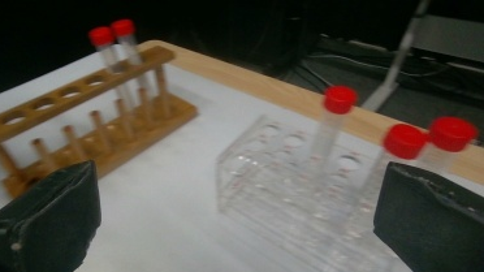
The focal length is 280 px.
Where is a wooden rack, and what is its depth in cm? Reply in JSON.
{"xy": [119, 138], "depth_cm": 34.9}
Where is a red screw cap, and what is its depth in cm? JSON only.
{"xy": [341, 96], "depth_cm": 19.6}
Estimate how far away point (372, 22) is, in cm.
182.0
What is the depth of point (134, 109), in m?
0.390
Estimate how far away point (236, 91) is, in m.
0.444
